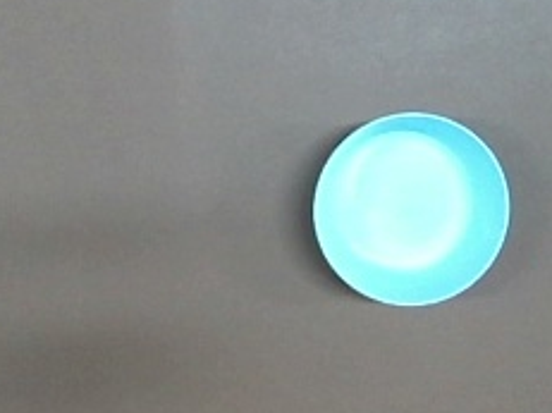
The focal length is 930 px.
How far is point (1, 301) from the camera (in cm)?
62.6
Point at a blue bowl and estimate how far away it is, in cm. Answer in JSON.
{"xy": [414, 206], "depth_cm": 60.3}
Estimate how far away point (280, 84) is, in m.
0.607
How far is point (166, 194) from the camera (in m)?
0.616
